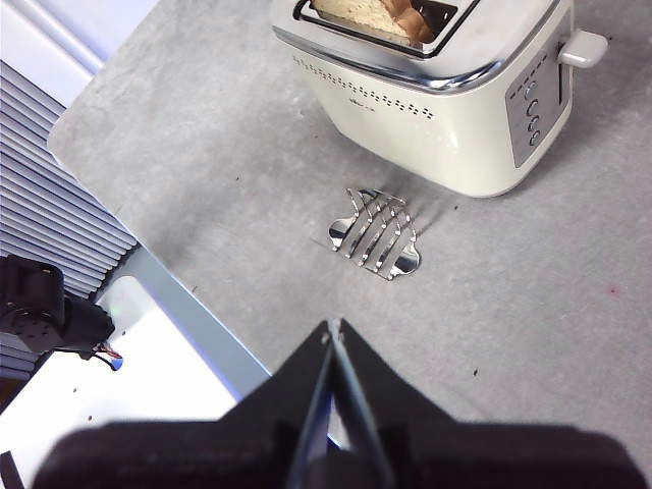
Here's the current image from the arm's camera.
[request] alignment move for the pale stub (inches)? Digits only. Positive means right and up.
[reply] [7.0, 3.3]
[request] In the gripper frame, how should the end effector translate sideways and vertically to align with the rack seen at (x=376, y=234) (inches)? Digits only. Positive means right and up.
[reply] [1.8, -3.8]
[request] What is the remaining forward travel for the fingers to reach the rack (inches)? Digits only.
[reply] 13.9
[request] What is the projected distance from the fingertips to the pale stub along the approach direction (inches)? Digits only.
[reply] 10.0
